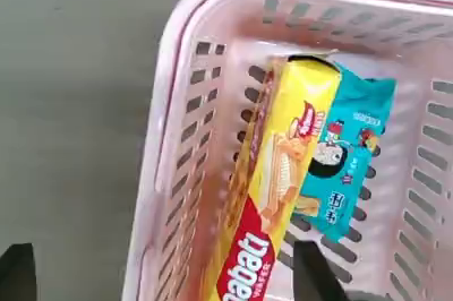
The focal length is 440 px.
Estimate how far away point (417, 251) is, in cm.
30.3
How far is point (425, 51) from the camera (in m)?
0.308
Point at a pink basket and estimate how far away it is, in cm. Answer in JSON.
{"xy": [447, 237], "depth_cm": 26.8}
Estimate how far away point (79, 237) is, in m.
0.395
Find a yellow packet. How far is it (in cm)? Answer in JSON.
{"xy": [299, 86], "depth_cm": 26.0}
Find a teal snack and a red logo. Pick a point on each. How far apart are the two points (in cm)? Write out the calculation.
Teal snack: pixel (352, 131), depth ≈ 31.6 cm
Red logo: pixel (241, 284), depth ≈ 27.6 cm
Offset in the image plane ≈ 12.6 cm
Depth offset = 31.6 − 27.6 = 4.0 cm
Straight-line distance = √(offset in the image plane² + depth offset²) = √(12.6² + 4.0²) = 13.2 cm
